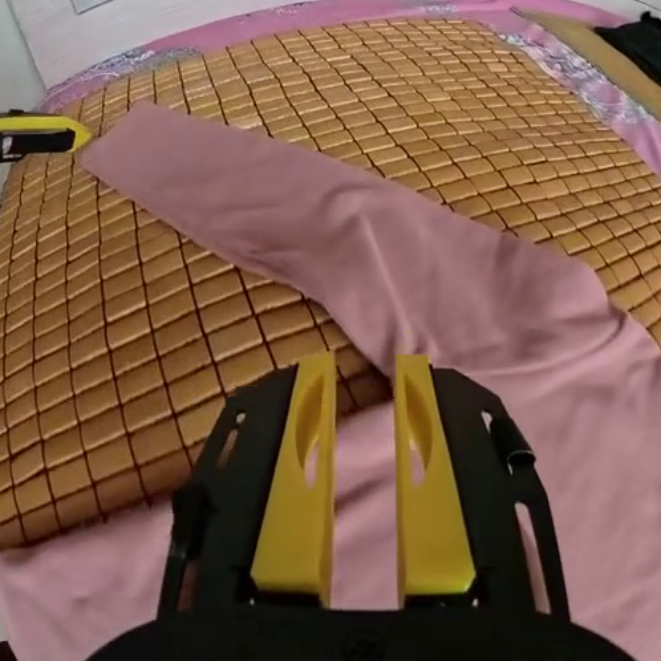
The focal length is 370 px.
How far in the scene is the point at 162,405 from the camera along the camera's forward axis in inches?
9.92

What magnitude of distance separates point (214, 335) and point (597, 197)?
42.9 cm

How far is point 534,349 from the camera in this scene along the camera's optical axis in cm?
25.1

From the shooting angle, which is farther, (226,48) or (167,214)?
(226,48)

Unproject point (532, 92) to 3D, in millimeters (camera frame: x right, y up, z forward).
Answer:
(292, 365, 444)

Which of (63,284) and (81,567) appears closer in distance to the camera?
(81,567)

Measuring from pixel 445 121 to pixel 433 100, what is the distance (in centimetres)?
4.9

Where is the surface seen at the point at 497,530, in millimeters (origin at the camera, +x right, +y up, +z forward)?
(31, -38, 60)

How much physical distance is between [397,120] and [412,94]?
0.223 ft

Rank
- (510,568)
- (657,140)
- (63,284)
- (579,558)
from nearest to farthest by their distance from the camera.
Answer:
(510,568) → (579,558) → (63,284) → (657,140)

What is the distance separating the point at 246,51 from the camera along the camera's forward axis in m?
0.47

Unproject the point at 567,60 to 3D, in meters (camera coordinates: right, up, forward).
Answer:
(0.436, 0.534, 0.519)

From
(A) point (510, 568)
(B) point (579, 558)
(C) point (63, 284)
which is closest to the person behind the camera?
(A) point (510, 568)

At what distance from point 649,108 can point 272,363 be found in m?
0.82

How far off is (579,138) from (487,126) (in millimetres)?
143

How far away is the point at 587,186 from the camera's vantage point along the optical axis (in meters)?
0.35

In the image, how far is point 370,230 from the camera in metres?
0.31

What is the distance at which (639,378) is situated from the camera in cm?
24.2

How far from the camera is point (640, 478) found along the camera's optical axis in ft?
0.70

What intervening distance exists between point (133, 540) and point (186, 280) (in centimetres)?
19.9

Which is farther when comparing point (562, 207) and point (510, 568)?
point (562, 207)

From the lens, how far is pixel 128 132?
0.39 metres

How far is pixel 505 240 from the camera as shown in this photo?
298mm
